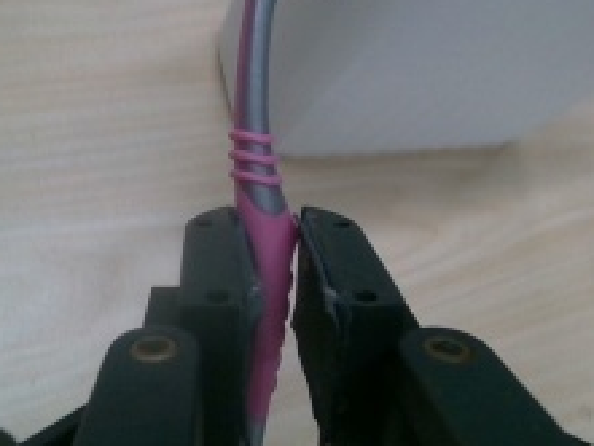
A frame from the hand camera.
Give me the range from the camera to point (315, 162). [m] Roughly is fine.
0.24 m.

Need depth of point (208, 175) from the camera. [m] Roughly is fine.
0.22 m.

Which is closest to the camera between point (530, 28) and point (116, 108)?
Point (530, 28).

quick check: point (358, 57) or point (431, 315) closer to cam?
Point (358, 57).

Does the gap between the lens and point (337, 173) exceed 0.1 m?
Yes.

